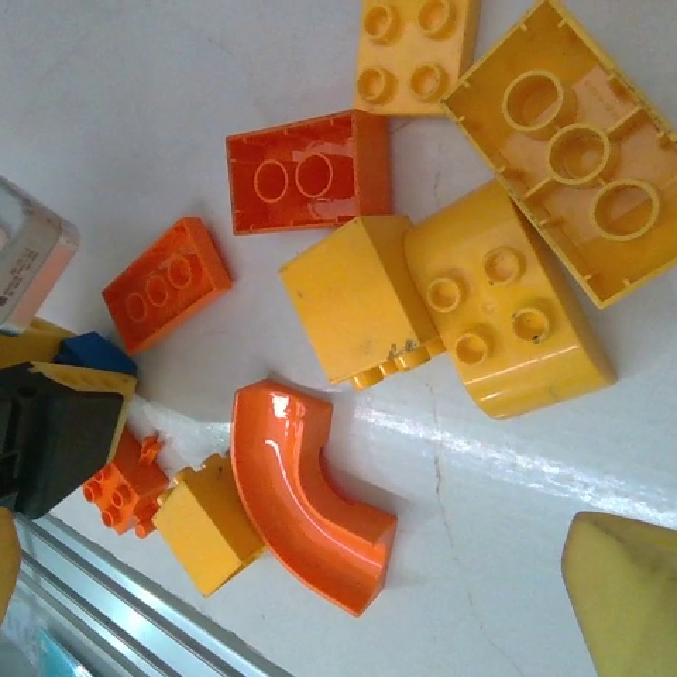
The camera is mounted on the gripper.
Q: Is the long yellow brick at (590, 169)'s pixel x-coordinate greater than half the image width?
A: Yes
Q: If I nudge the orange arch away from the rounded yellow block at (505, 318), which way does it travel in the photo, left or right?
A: Left
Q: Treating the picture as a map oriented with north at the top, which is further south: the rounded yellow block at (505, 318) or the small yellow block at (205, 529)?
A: The small yellow block
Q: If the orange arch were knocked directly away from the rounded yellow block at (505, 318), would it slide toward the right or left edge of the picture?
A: Left
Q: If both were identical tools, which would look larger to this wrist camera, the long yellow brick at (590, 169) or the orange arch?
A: The long yellow brick
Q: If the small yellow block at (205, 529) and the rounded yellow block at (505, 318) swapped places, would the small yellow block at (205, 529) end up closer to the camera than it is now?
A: Yes
